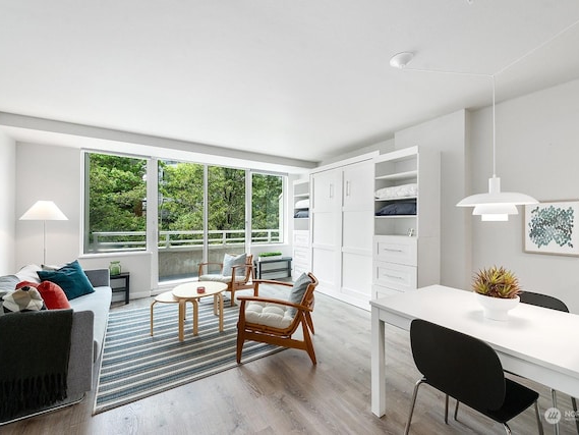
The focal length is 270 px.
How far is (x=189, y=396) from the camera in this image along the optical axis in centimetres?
200

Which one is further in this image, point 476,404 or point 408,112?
point 408,112

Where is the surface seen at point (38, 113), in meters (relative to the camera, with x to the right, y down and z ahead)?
(-2.91, -1.21, 3.23)

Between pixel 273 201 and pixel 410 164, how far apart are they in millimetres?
3233

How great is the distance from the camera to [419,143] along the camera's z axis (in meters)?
3.51

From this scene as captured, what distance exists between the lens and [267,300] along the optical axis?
2425 millimetres

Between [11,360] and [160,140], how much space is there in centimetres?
314

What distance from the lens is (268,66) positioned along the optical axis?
7.24ft

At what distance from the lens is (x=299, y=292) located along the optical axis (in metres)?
2.48

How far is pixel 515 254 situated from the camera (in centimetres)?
276

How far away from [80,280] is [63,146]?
2211mm

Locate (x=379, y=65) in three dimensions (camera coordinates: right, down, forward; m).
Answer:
(0.74, -1.24, 2.16)

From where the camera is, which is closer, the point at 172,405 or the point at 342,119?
the point at 172,405

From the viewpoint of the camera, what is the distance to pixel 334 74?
2.32 metres

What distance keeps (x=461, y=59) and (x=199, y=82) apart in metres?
2.22

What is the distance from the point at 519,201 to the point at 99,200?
518cm

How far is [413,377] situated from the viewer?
2182 mm

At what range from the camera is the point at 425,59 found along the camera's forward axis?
2081 mm

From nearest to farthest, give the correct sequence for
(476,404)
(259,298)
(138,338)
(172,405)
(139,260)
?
1. (476,404)
2. (172,405)
3. (259,298)
4. (138,338)
5. (139,260)

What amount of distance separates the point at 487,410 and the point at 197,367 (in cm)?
213

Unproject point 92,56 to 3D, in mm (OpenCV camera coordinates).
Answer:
(-1504, -1229, 2106)

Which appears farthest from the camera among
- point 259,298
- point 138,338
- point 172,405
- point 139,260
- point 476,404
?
point 139,260

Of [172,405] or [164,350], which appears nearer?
[172,405]
